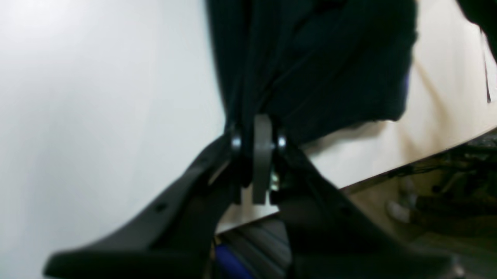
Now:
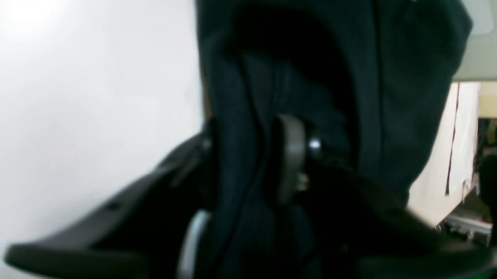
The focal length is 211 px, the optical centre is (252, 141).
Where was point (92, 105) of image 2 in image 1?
out of view
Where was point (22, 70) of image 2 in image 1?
out of view
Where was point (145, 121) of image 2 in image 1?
out of view
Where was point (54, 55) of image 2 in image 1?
out of view
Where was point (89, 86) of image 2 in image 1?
out of view
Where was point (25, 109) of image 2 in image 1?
out of view
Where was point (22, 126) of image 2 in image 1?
out of view
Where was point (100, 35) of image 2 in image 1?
out of view
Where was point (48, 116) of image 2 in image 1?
out of view
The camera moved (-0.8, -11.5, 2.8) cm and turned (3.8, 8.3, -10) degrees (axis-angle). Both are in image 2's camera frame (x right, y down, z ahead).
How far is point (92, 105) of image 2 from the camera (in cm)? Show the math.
In image 1: out of view, so can't triangulate
Depth by eye ≈ 7.5 cm
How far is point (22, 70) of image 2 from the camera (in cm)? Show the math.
In image 1: out of view, so can't triangulate
Depth by eye ≈ 6.3 cm
